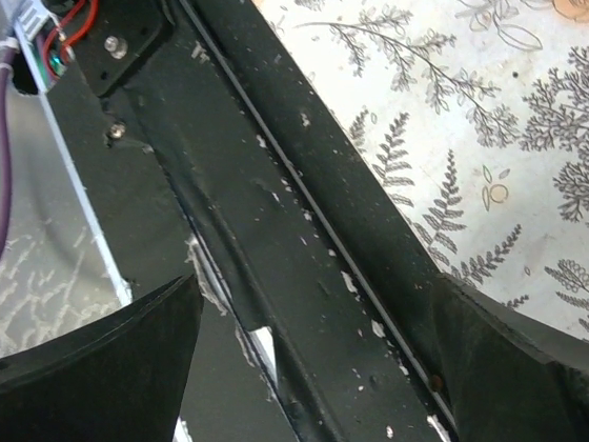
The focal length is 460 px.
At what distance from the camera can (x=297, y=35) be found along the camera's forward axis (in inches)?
9.64

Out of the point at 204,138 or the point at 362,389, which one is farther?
the point at 204,138

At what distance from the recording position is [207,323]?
24.0cm

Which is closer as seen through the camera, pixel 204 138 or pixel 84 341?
pixel 84 341

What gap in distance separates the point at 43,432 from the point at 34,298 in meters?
0.28

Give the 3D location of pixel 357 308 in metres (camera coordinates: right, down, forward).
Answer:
(0.029, 0.040, 0.206)

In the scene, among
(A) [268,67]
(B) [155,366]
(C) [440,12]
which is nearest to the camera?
(B) [155,366]

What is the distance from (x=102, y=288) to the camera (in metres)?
0.28

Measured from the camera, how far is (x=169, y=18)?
0.29 meters

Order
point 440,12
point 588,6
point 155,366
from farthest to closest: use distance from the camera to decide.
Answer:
point 440,12 > point 588,6 > point 155,366

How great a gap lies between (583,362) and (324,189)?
16.8 centimetres

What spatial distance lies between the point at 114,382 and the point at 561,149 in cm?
17.6

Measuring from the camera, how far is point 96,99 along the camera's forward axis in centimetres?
30.9

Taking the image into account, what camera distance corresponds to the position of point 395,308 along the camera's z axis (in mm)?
202

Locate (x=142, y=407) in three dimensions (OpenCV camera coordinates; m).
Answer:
(-0.034, 0.041, 0.101)

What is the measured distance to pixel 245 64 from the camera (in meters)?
0.27

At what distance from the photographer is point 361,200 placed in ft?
0.73

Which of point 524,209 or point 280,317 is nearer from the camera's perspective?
point 524,209

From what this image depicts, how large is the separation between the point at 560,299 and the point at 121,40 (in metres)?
0.29

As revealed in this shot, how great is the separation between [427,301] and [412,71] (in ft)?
0.35

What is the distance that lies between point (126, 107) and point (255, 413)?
20.1cm

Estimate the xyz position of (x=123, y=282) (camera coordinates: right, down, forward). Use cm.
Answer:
(-10.1, 3.7, 27.5)

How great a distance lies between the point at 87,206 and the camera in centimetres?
30.0
